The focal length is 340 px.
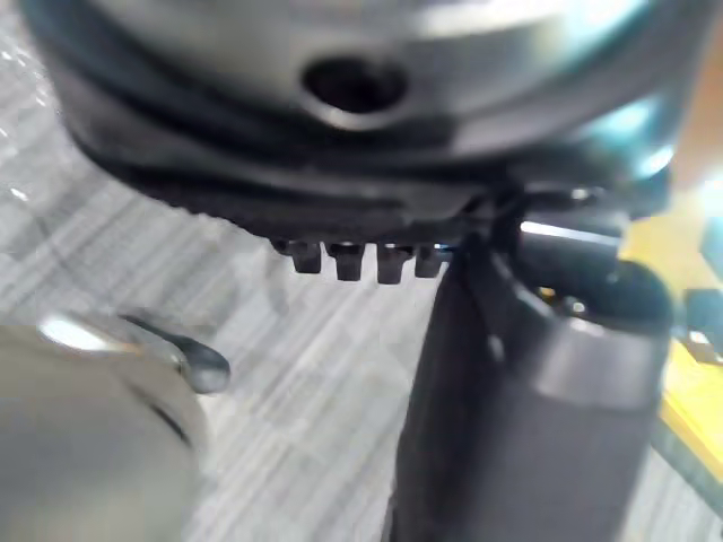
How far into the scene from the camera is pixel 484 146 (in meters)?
0.046

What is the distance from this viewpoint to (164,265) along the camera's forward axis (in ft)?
1.783

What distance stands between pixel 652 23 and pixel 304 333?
61.5 centimetres

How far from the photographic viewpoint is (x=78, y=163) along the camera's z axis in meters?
0.511

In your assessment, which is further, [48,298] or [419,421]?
[48,298]

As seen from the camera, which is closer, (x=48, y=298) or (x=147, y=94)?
(x=147, y=94)

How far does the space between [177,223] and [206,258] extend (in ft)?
0.229

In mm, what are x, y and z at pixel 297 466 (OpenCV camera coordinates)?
(-146, 325, 622)

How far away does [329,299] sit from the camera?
63.3cm

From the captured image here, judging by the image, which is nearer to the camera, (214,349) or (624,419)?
(624,419)

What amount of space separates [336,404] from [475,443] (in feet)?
2.073

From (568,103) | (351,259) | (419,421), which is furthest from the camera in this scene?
(351,259)

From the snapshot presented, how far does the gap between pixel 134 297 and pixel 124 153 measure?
0.592 m

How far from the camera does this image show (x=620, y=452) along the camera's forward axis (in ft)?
0.151

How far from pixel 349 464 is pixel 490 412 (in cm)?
69.3

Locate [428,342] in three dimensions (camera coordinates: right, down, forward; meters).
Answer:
(0.010, 0.011, 0.068)

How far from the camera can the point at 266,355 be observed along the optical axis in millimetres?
597

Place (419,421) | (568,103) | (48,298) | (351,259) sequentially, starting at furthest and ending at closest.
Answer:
(48,298)
(351,259)
(419,421)
(568,103)

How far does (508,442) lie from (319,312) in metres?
0.592

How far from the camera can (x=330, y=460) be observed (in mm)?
644

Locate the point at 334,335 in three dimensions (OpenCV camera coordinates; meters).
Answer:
(-0.080, 0.087, 0.640)

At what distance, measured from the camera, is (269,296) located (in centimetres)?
59.6

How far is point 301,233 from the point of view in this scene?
69 millimetres
